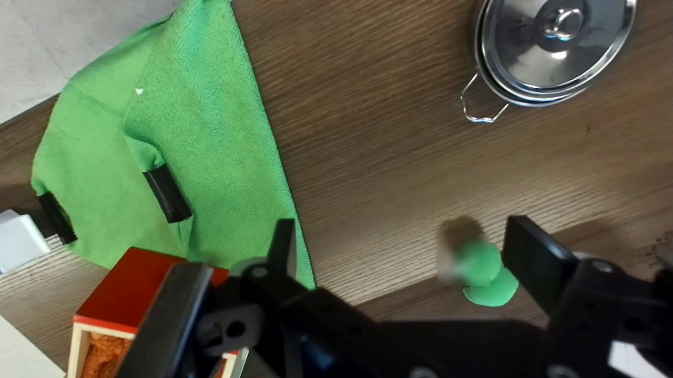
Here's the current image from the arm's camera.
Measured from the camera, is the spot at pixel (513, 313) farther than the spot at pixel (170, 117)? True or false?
True.
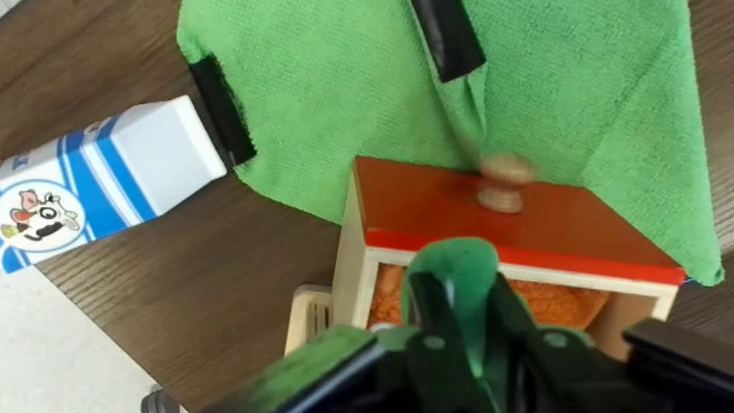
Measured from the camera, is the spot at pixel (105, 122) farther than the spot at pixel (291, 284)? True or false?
False.
